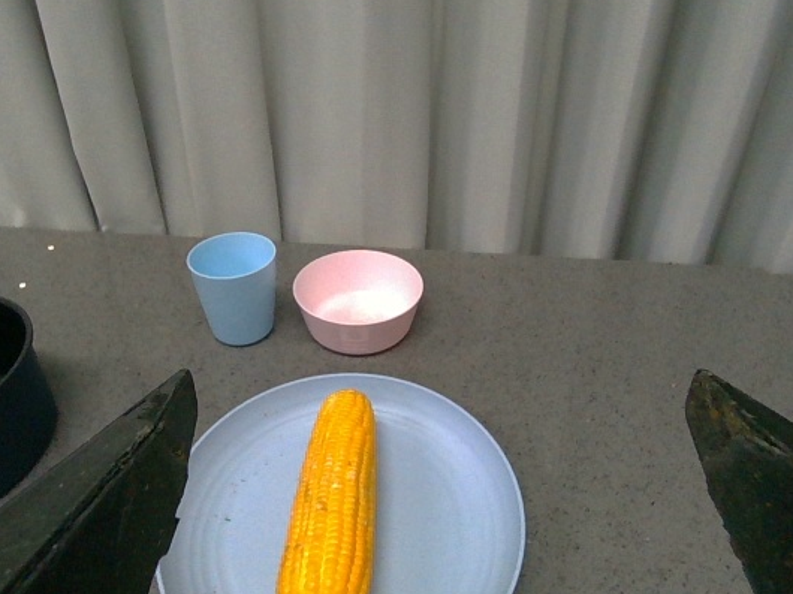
how far should the hand go to the side and up or down to be in front of the yellow-orange corn cob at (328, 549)
=> 36 mm left, then 229 mm down
Looking down the gripper's axis, how far ahead of the tips is the yellow-orange corn cob?
=> about 119 mm
